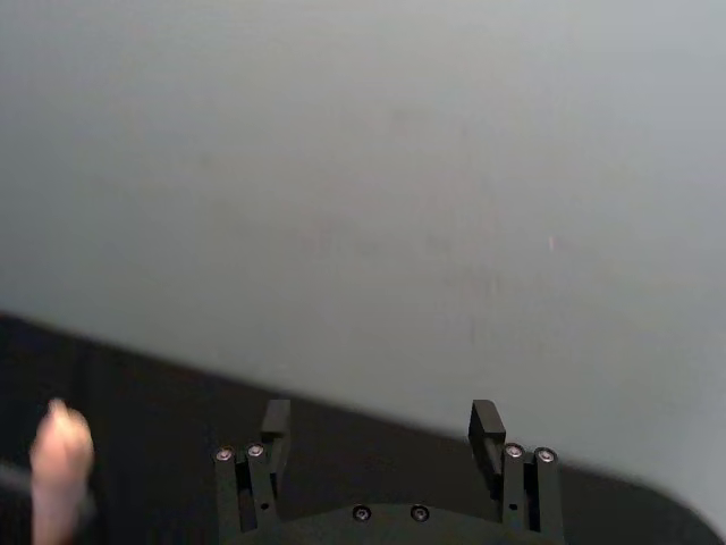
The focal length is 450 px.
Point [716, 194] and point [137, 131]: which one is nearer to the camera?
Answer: Point [716, 194]
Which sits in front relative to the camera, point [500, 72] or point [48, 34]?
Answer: Point [500, 72]
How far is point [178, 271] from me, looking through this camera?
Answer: 0.455 m
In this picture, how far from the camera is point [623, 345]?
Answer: 0.390 m
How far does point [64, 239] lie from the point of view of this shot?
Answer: 0.468 m
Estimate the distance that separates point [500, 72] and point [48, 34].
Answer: 0.401 m
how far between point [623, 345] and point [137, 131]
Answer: 0.482 m
